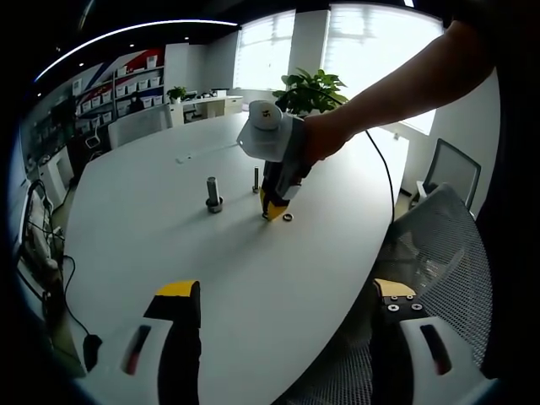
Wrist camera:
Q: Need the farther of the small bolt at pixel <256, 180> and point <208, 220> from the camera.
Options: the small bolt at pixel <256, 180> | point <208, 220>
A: the small bolt at pixel <256, 180>
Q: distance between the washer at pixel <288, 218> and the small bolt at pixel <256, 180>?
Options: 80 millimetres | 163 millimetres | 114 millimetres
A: 114 millimetres
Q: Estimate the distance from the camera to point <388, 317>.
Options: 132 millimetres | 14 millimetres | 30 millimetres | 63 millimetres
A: 63 millimetres
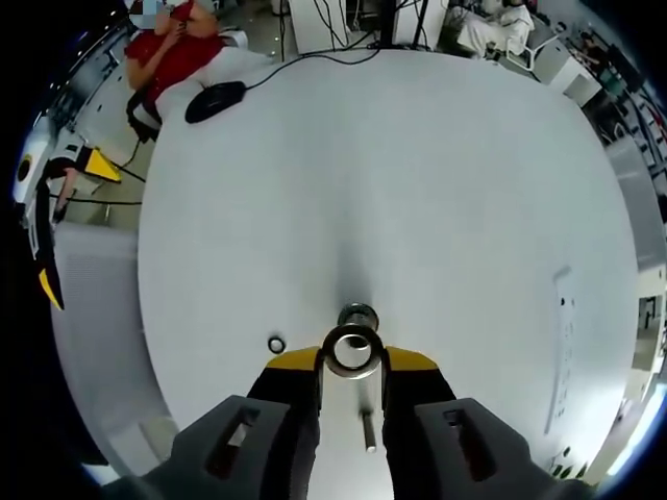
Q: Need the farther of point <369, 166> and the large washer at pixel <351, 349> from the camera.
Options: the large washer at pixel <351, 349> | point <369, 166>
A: point <369, 166>
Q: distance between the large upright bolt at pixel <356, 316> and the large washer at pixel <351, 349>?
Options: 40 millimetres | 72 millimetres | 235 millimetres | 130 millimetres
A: 40 millimetres
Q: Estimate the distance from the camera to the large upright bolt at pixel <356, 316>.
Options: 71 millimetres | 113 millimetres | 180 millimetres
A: 180 millimetres
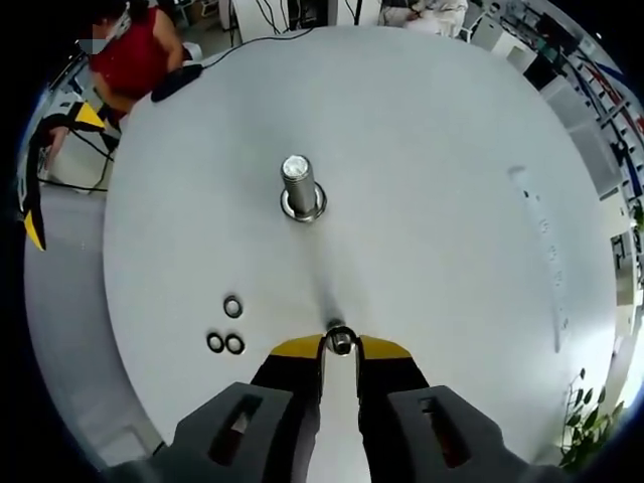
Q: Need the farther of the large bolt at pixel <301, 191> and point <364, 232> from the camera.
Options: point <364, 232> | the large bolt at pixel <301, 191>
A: point <364, 232>
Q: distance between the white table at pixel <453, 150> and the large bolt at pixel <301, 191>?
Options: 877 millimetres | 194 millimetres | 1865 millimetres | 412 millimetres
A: 194 millimetres
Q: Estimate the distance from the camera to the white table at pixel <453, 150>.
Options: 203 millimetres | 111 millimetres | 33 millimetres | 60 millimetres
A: 203 millimetres
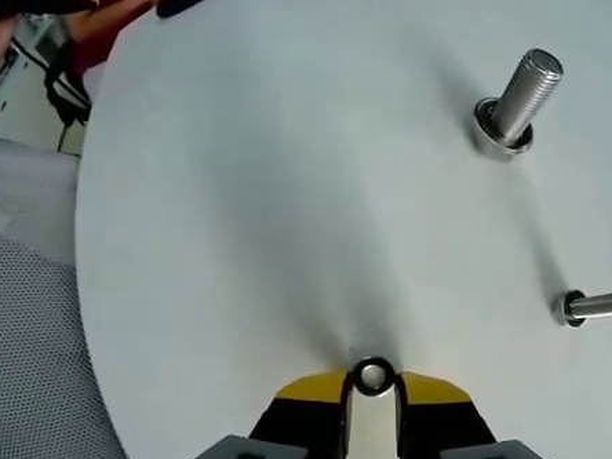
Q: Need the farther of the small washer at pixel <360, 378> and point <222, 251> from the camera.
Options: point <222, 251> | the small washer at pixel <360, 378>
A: point <222, 251>
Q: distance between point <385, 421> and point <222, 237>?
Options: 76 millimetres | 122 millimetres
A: 122 millimetres
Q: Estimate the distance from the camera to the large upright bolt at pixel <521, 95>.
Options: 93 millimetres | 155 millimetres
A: 93 millimetres
